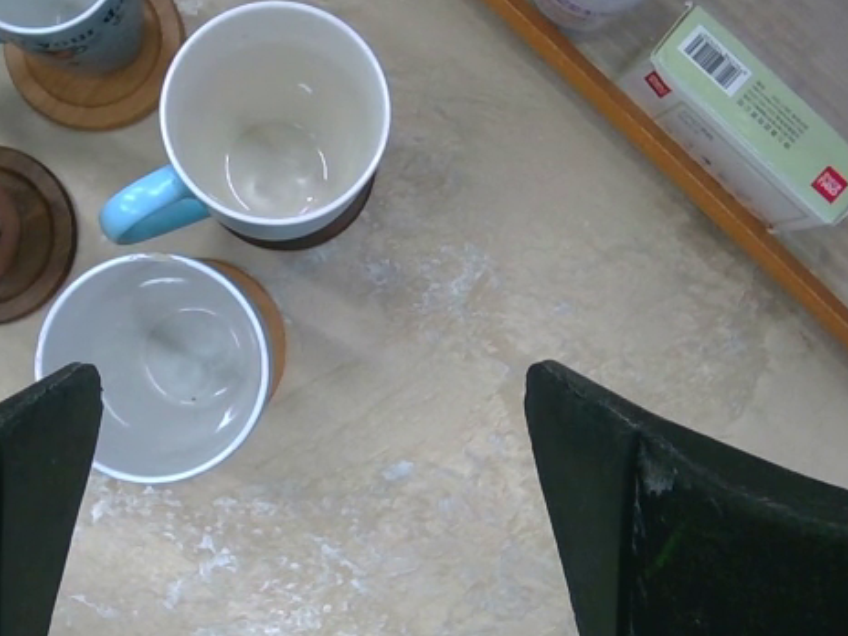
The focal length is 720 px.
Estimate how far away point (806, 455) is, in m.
0.37
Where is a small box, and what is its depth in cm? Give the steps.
Position in the image: (726, 106)
Endpoints: (658, 44), (843, 218)
Span in pixels = √((843 - 658)² + (218 - 44)²) = 254 px
Physical span ≈ 11.3 cm
Depth = focal length × physical span / span in pixels = 720 × 11.3 / 254 = 32.0 cm
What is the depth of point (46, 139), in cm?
36.3
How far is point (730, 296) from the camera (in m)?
0.37
